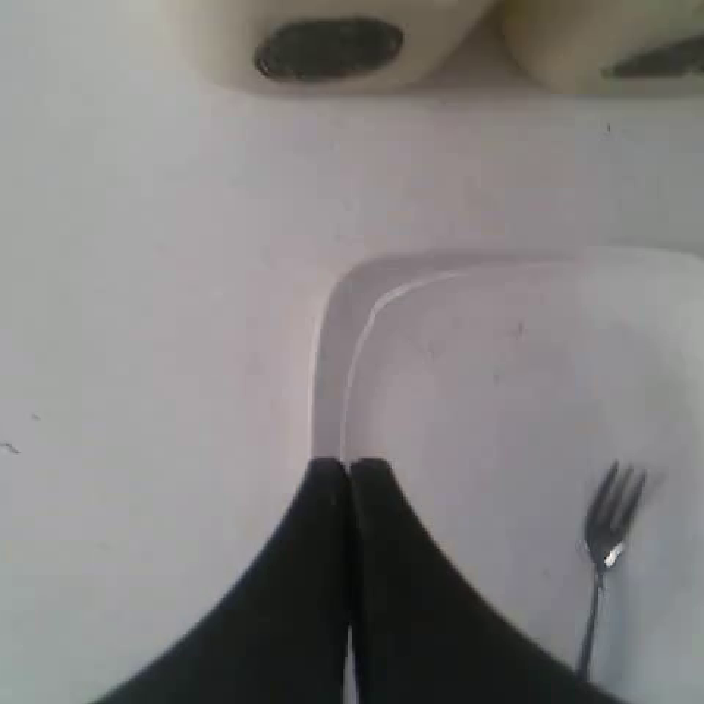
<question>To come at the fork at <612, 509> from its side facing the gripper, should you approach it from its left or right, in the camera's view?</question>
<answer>Left.</answer>
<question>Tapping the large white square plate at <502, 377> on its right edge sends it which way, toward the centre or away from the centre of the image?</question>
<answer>Toward the centre.</answer>
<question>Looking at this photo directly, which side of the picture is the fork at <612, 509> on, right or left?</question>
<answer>Right.</answer>
